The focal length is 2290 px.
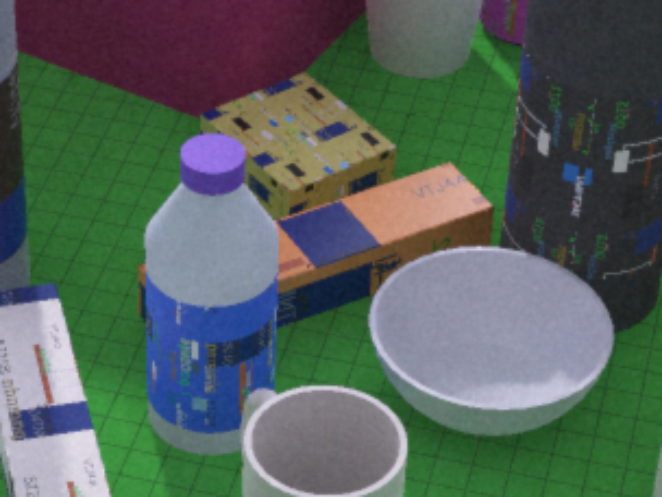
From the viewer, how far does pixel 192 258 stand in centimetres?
106.0

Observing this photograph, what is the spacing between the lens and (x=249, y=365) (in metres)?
1.104

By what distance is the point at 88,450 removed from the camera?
1081 mm

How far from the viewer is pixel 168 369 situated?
110.6cm

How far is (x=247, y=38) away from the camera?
1299mm

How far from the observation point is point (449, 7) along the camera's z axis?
53.18 inches

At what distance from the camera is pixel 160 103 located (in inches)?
53.44

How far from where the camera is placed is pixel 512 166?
1.187 meters
